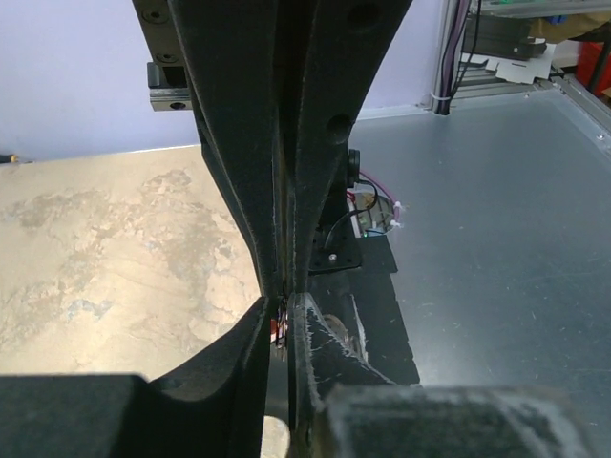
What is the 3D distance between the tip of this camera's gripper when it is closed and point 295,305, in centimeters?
1.9

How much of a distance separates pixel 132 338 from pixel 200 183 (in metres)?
0.28

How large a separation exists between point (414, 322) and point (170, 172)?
47.4cm

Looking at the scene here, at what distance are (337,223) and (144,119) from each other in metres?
0.46

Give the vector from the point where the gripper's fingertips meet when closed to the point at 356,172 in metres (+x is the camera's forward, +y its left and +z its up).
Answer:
(0.338, -0.068, 0.093)

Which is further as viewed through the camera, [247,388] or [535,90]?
[535,90]

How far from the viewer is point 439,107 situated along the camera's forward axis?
76.4 centimetres

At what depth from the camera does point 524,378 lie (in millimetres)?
404

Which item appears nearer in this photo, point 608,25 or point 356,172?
point 356,172

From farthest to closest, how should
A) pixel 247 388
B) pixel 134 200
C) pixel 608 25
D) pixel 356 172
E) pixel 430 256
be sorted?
pixel 608 25 > pixel 134 200 > pixel 430 256 > pixel 356 172 > pixel 247 388

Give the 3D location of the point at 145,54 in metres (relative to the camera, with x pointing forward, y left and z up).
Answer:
(0.692, 0.270, 0.294)

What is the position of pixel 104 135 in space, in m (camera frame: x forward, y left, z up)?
(0.790, 0.388, 0.181)

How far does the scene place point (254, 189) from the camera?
0.390 ft

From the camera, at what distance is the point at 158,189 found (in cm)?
67.2

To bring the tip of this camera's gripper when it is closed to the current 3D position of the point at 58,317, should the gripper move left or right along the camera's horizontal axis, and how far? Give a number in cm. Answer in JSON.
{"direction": "left", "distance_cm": 29.7}

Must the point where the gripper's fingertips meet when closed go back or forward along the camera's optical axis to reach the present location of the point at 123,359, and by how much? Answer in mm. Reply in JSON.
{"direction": "forward", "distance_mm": 308}

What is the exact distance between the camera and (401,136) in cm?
72.4

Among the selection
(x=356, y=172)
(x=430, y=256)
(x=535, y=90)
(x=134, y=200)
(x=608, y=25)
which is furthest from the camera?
(x=608, y=25)

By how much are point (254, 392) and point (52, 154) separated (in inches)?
35.51

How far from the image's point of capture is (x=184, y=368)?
80mm

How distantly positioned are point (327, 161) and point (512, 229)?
1.670 feet

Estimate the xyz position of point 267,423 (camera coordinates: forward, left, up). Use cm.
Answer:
(10.5, 1.0, -5.0)

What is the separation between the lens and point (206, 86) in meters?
0.10

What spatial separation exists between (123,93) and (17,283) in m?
0.38

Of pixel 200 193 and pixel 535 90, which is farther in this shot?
pixel 535 90

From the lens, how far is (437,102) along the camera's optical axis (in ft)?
2.49

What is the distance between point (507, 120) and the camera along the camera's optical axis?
73.9cm
